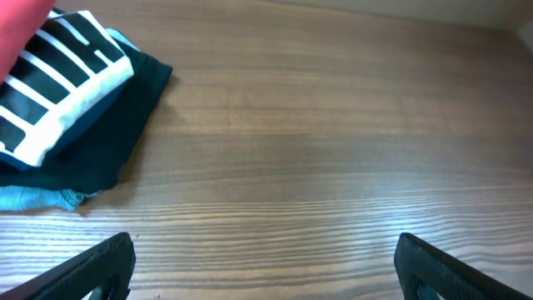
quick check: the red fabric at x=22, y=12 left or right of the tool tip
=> Left
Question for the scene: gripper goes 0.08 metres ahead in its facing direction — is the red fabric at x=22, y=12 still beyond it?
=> Yes
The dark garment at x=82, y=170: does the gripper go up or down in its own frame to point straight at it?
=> Down
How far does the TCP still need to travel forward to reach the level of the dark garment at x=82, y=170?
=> 0.203 metres
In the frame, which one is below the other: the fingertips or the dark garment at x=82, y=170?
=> The fingertips
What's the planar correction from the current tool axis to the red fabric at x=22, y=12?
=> Left 0.225 metres, up 0.078 metres
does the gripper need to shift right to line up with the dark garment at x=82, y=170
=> No
